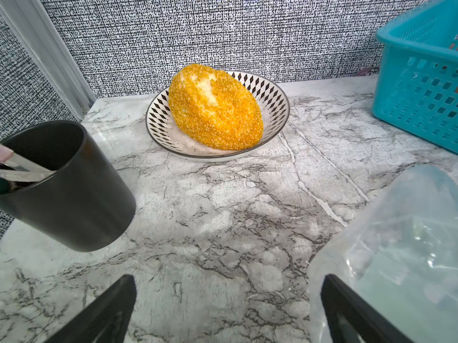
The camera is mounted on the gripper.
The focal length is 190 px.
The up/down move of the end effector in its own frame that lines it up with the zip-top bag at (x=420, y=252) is 5.0 cm down.
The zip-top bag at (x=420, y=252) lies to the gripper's right.
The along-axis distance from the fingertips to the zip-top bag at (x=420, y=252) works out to 6.4 cm.
